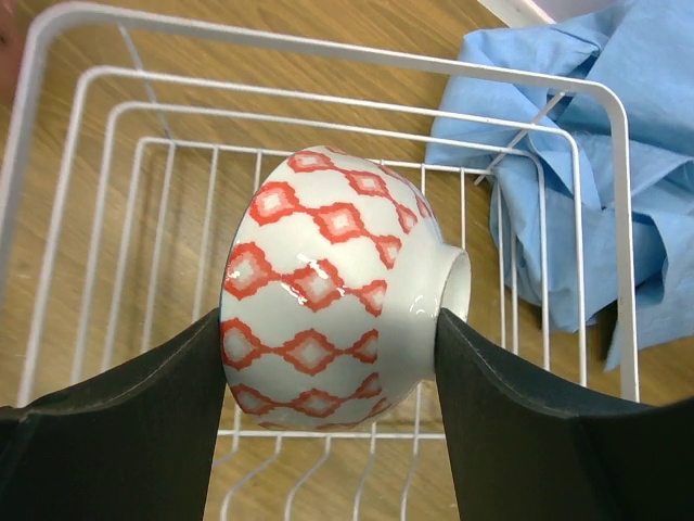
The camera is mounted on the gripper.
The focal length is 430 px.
the spot at pixel (x=264, y=165) camera range (centimeters)	32
the spot at pixel (x=303, y=286) depth estimate (centimeters)	12
the spot at pixel (x=11, y=197) depth estimate (centimeters)	18
